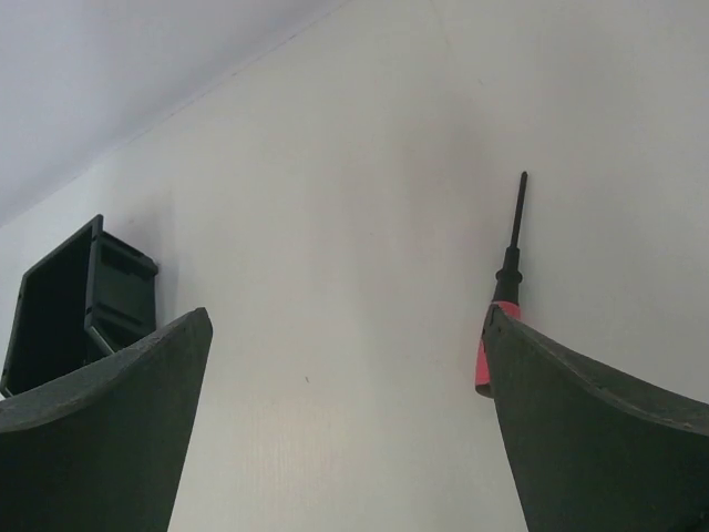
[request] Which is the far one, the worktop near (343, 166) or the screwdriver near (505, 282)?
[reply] It would be the worktop.
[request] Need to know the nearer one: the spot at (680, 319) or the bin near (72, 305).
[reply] The spot at (680, 319) is closer.
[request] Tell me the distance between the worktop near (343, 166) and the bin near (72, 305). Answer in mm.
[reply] I'd say 331 millimeters.
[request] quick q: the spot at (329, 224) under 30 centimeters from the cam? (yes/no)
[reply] no
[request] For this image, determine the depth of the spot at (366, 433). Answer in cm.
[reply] 29.6 centimeters, roughly.
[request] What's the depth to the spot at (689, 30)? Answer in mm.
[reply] The camera is 309 millimeters from the spot at (689, 30).
